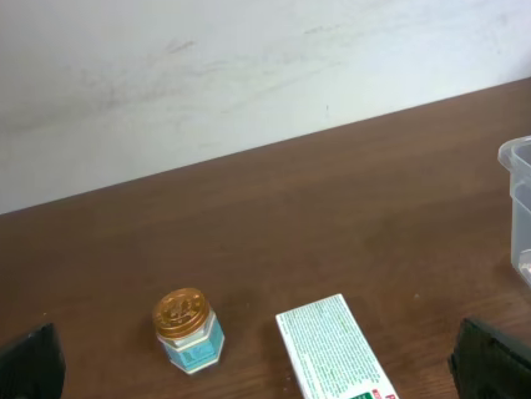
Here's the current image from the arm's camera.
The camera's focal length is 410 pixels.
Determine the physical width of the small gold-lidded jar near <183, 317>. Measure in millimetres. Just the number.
40
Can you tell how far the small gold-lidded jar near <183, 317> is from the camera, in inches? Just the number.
11
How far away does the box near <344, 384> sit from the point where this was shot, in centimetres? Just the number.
23
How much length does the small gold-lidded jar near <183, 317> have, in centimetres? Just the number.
6
